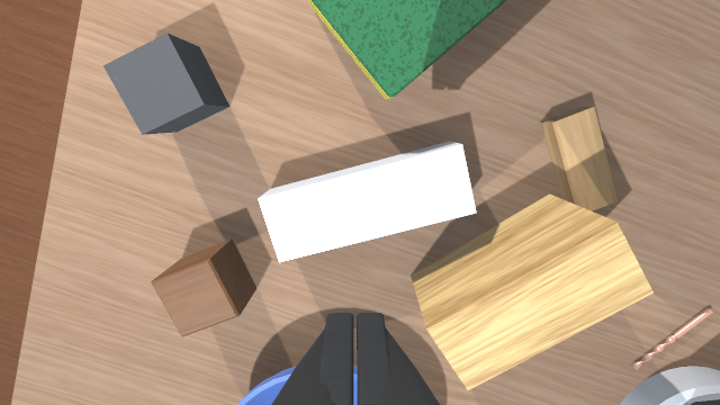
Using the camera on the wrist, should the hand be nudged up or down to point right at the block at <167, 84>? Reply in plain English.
It's up.
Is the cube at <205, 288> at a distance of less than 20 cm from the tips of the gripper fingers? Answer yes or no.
Yes
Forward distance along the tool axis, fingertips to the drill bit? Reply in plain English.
Around 11.9 cm forward.
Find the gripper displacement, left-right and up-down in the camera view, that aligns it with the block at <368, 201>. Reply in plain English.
The offset is 0.7 cm right and 1.5 cm up.
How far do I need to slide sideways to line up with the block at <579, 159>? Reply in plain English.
Probably 11.7 cm right.
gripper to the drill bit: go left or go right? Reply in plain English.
right
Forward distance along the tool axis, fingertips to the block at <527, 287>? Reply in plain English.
Approx. 6.4 cm.
